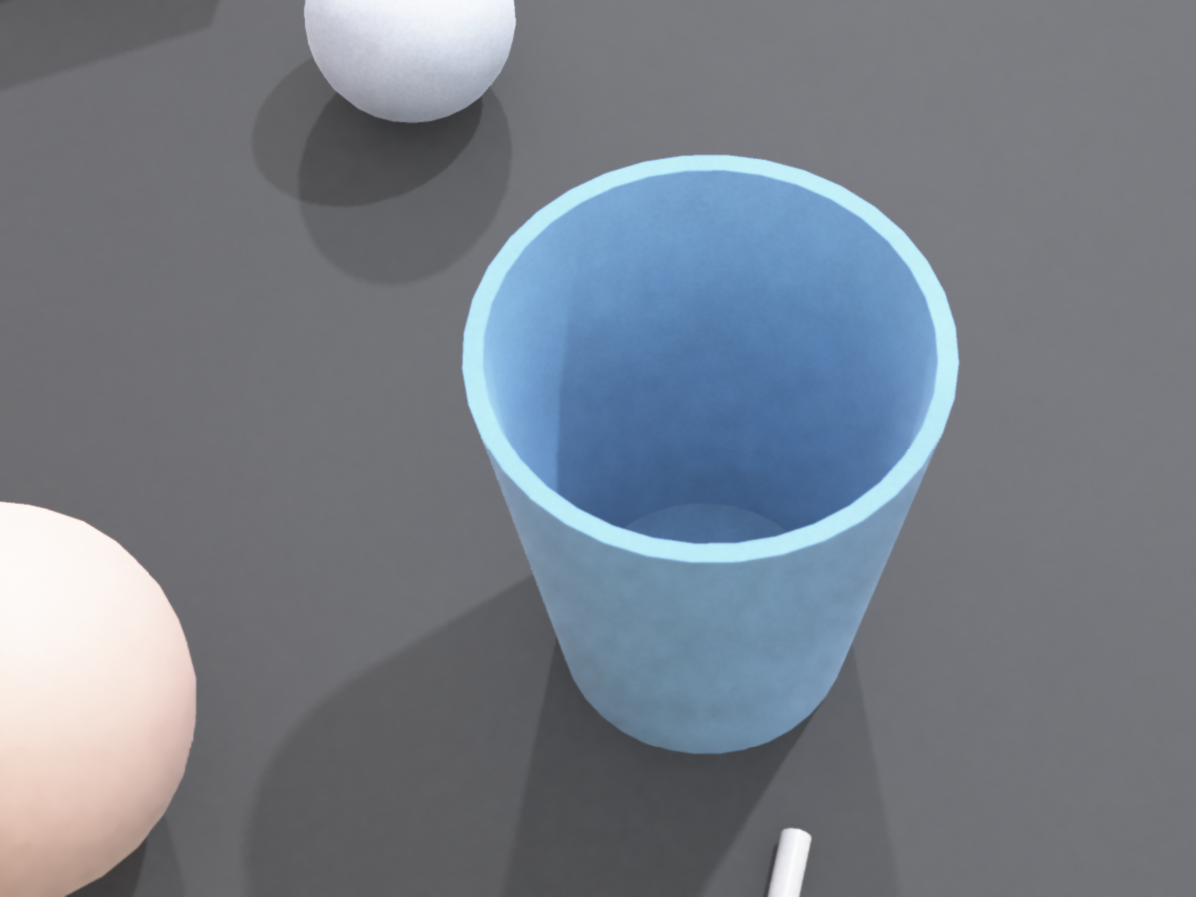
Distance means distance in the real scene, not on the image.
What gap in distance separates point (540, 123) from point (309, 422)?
0.281ft

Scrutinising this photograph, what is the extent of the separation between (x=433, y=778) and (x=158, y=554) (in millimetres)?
70

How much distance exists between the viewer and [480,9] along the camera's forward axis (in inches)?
18.49

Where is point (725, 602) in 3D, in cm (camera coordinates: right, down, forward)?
(1.9, 2.3, 35.3)

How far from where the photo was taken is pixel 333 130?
497 mm

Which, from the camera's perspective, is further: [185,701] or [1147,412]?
[1147,412]

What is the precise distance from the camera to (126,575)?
0.382 meters

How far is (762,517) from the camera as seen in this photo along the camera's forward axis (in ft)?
1.441

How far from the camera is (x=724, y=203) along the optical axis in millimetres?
382

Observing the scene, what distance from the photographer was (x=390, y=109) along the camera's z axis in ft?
1.568

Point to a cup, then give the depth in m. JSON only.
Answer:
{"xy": [709, 427], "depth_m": 0.424}

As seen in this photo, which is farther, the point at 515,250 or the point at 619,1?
the point at 619,1

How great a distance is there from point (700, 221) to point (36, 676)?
0.126 meters

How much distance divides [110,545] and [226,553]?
0.056m

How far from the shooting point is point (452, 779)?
417mm

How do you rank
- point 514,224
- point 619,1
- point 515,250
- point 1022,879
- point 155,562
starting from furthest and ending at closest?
1. point 619,1
2. point 514,224
3. point 155,562
4. point 1022,879
5. point 515,250

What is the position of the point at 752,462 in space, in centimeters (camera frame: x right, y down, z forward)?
(2.8, 0.3, 42.9)

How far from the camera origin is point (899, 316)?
1.224 ft
